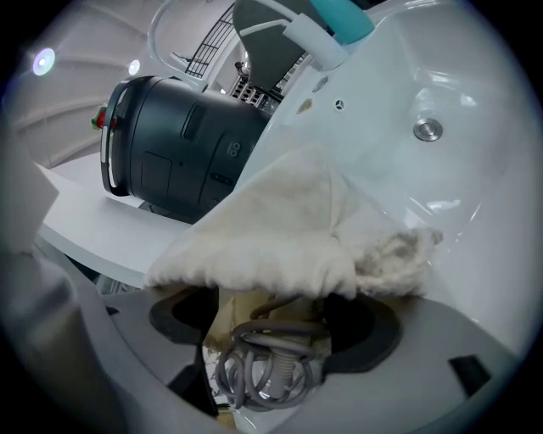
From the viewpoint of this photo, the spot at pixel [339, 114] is 6.2 in away.
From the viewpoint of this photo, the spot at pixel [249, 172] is 12.1 in away.
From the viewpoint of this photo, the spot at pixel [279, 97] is 18.5 in away.
